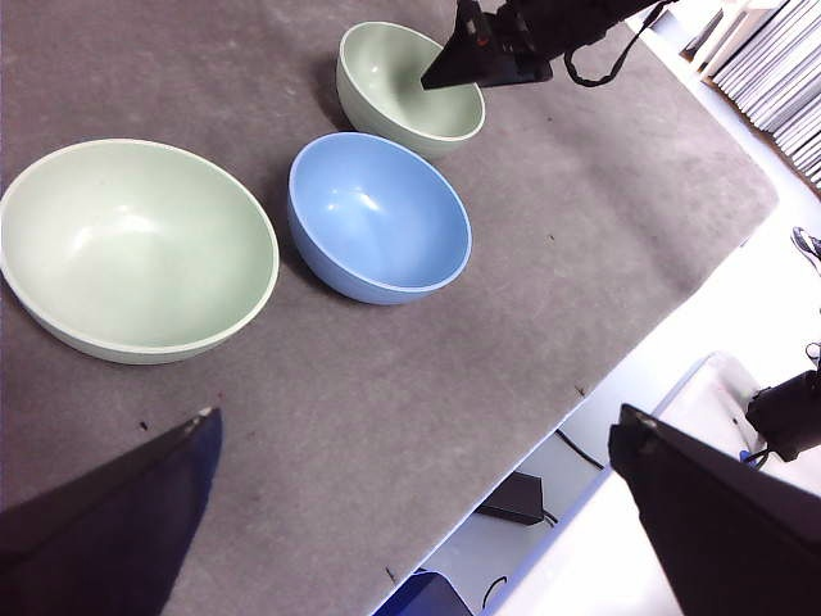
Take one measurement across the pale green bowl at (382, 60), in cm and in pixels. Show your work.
True size ≈ 13.3 cm
Edges: (337, 60), (482, 119)
Apparent size = √((482 − 337)² + (119 − 60)²) = 157 px
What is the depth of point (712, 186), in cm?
78.1
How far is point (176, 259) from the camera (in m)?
0.368
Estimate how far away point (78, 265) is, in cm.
33.8
